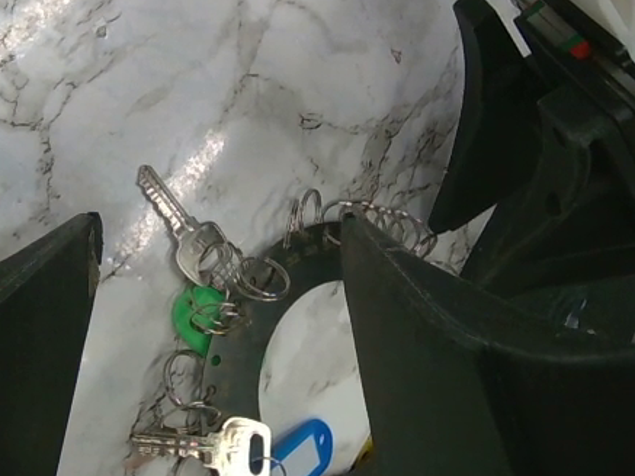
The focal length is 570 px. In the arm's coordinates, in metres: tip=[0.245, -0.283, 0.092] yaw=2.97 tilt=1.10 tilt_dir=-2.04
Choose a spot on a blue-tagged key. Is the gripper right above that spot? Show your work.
Blue-tagged key: at (305, 450)
Spot straight below the gripper: (126, 232)
Offset right in the picture ≈ 0.083 m
Offset up in the picture ≈ -0.093 m
Picture right, in the arm's axes = (cos(yaw), sin(yaw)) = (cos(2.97), sin(2.97)) = (-0.985, 0.171)
Picture up, in the arm's axes = (-sin(yaw), cos(yaw)) = (-0.171, -0.985)
Move = offset right * picture right + offset up * picture up = 0.083 * (-0.985, 0.171) + (-0.093) * (-0.171, -0.985) = (-0.066, 0.106) m
New position = tip + move = (0.245, -0.283) + (-0.066, 0.106) = (0.179, -0.177) m
Distance to move = sqrt((-0.066)^2 + 0.106^2) = 0.125 m
Lined up (within 0.02 m)? 0.125 >= 0.02, so no
